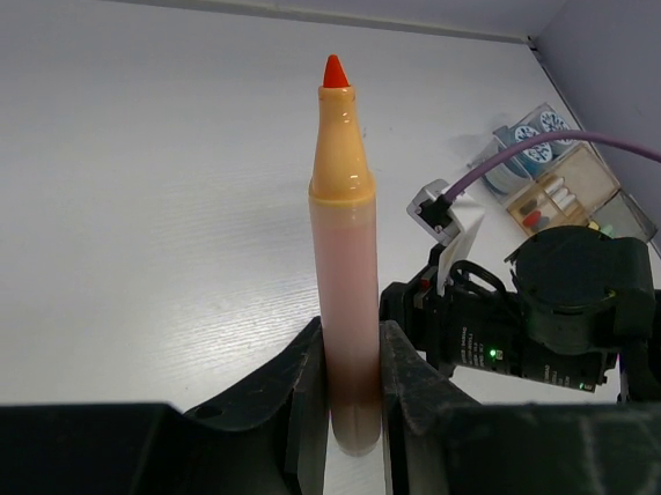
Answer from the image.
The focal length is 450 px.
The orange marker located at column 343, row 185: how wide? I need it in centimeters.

About 1.4 cm

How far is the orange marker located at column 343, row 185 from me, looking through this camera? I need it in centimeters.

About 9.4 cm

